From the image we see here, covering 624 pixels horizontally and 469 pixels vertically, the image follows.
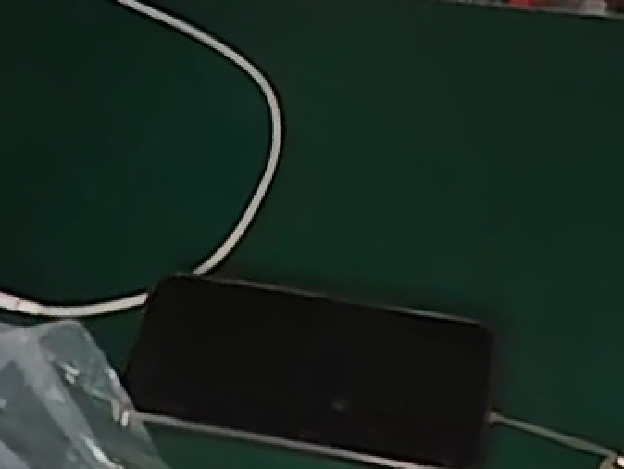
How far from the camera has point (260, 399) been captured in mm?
462

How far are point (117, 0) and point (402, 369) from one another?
28.1 centimetres

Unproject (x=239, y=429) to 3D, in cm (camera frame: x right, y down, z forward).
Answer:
(-3.1, 8.3, 45.4)

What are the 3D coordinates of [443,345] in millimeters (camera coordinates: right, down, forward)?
(59, 50, 474)

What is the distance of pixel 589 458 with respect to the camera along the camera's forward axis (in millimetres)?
447

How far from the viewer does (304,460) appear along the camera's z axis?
0.451 m

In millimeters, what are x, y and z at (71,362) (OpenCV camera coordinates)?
(-98, 52, 434)

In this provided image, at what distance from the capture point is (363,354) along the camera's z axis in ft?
1.549

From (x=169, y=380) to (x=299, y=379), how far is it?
0.057 m

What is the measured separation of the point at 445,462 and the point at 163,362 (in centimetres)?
13.0

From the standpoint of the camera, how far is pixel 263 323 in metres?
0.483

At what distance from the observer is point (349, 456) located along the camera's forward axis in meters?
0.447

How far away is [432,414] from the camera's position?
1.499ft

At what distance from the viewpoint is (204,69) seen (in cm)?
59.7

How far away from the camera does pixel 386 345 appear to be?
0.474m

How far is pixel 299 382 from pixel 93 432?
9.4cm
